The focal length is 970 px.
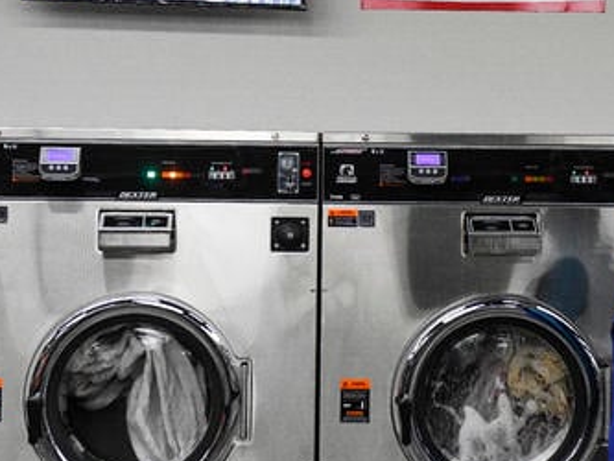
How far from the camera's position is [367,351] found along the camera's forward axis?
2.83m

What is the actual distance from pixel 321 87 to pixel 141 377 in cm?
131

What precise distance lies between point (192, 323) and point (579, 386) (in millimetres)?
1131

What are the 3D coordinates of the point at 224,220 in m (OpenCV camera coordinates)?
(-0.24, -0.03, 2.82)

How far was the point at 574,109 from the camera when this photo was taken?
3595 mm

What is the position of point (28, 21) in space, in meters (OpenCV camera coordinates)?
(-1.02, -0.77, 3.63)

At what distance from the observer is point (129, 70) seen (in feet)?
11.9

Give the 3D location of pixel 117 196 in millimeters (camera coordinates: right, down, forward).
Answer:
(-542, -99, 2841)

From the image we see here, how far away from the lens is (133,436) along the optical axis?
9.57 ft

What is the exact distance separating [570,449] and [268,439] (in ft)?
2.88

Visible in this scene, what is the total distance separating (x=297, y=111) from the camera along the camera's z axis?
362cm

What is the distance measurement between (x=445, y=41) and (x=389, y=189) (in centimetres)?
100

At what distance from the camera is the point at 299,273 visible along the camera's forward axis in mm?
2821

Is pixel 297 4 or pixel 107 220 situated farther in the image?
pixel 297 4

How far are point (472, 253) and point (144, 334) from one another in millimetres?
984

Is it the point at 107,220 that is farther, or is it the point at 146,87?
the point at 146,87

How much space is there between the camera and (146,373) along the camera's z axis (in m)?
2.91

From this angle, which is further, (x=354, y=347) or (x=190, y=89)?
(x=190, y=89)

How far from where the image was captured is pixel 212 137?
2.84m

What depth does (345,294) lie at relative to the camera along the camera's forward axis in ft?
9.26

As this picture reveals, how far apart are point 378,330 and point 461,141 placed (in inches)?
23.8
